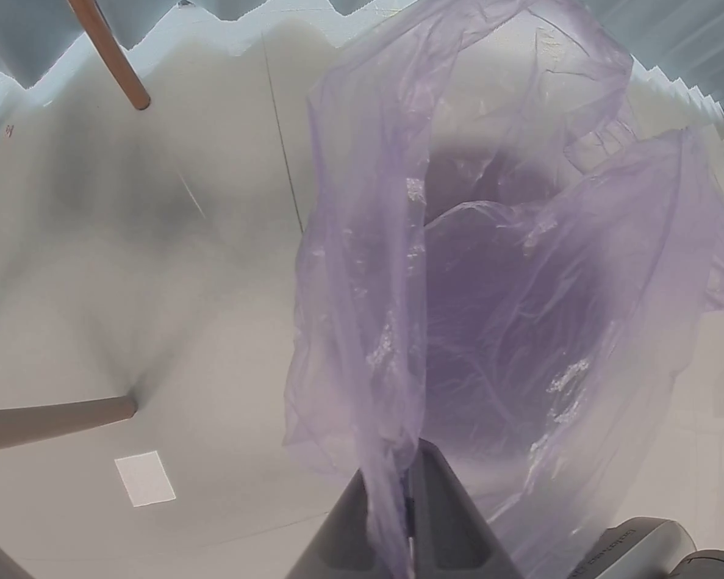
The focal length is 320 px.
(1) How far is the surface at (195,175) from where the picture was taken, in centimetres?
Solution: 39.6 centimetres
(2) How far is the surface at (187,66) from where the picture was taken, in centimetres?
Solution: 41.7 centimetres
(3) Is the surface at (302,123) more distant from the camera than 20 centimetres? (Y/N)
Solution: Y
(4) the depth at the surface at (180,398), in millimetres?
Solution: 352 millimetres
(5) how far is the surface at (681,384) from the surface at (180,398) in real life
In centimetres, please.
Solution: 96.5 centimetres
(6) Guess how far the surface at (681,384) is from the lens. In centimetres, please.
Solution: 49.4 centimetres
